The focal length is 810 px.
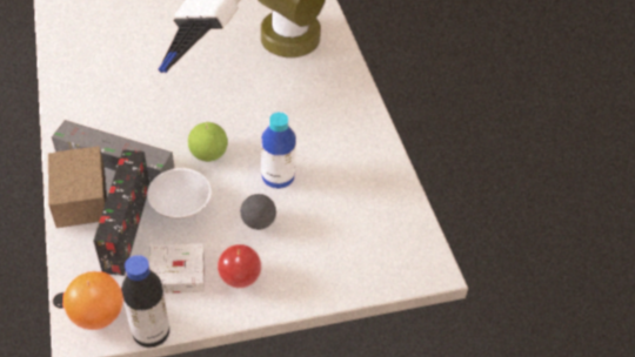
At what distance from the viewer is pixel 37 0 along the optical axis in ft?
5.291

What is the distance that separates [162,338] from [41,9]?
2.685ft

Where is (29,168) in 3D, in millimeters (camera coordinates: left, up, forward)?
(784, 27, 2149)

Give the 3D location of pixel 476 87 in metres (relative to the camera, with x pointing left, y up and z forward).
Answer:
(-0.472, 0.271, 2.438)

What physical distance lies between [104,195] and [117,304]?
20.3 cm

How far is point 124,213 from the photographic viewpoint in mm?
1160

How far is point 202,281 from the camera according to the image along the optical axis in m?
1.161

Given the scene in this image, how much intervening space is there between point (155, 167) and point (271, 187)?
0.190 meters

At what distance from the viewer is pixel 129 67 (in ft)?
4.893

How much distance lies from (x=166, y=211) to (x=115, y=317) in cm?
21.5

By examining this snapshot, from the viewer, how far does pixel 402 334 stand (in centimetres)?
187.6

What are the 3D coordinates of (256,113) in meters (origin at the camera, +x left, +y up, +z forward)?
(0.108, 0.116, 1.426)

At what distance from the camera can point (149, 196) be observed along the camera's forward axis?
1252 millimetres

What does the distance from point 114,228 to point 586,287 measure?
4.184 feet

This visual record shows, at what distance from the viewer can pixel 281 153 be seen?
1.250 metres

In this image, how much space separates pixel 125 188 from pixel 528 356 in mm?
1083

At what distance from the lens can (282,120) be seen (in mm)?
1228

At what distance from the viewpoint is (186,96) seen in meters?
1.446
